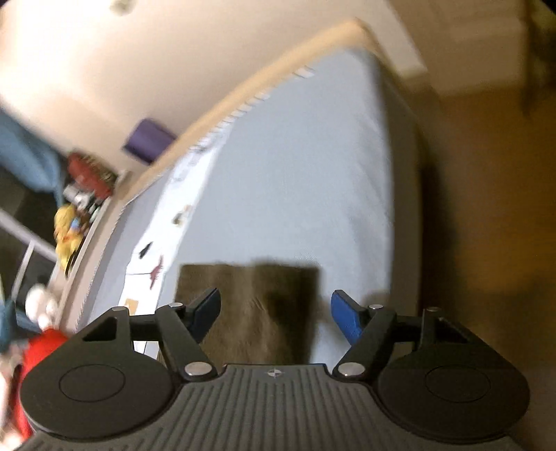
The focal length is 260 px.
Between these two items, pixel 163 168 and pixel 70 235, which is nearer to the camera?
pixel 163 168

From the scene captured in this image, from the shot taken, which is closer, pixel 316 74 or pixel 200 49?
pixel 316 74

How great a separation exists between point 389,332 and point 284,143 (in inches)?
13.18

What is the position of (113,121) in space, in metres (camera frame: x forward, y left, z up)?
(1.279, 1.011, 0.691)

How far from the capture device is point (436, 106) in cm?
69.3

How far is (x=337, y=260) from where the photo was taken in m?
0.209

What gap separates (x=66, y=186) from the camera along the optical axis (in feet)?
4.595

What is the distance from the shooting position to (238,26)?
0.733 m

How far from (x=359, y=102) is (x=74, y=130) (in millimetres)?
1640

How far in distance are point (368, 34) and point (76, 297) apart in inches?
65.41

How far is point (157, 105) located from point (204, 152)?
0.804 m

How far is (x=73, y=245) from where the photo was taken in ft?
4.059

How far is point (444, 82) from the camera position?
2.097 ft

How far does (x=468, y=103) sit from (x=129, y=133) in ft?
5.642

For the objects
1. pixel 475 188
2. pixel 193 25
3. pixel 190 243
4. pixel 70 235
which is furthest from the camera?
pixel 70 235

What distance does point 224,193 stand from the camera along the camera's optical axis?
1.398ft

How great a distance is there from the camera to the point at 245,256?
0.973 feet

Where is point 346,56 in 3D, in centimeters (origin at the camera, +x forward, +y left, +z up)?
(38.6, -13.0, 32.6)

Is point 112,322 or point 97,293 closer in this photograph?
point 112,322

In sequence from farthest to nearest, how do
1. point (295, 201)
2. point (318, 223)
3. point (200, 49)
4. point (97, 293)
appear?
point (97, 293), point (200, 49), point (295, 201), point (318, 223)

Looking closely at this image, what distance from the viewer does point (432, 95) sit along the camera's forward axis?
0.723 m

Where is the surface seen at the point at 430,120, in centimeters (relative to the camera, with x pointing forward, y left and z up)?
(69.1, -50.8, 37.3)

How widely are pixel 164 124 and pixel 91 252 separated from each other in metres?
0.835
